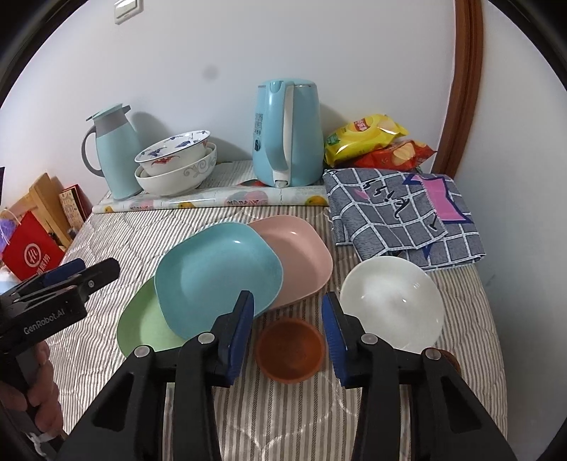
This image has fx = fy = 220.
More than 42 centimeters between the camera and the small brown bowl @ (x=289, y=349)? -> no
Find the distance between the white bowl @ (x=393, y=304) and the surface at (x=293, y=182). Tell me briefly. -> The distance is about 27.1 centimeters.
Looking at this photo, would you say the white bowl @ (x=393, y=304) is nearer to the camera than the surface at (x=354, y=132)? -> yes
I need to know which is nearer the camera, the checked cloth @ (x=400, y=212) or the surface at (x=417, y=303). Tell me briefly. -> The closer one is the surface at (x=417, y=303).
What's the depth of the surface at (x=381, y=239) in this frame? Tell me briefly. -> Depth: 25.7 centimeters.
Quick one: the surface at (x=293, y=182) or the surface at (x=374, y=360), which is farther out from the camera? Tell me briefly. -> The surface at (x=293, y=182) is the more distant one.
